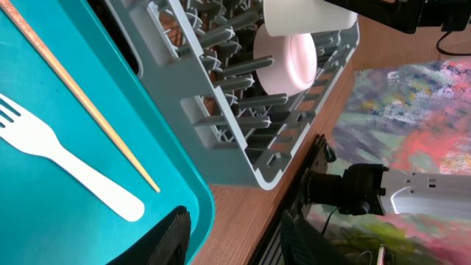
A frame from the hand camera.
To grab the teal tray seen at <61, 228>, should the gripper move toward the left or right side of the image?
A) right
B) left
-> B
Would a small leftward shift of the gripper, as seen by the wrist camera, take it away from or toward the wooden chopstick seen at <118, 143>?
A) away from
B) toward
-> B
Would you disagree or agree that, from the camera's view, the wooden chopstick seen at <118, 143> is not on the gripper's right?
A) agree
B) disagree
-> A
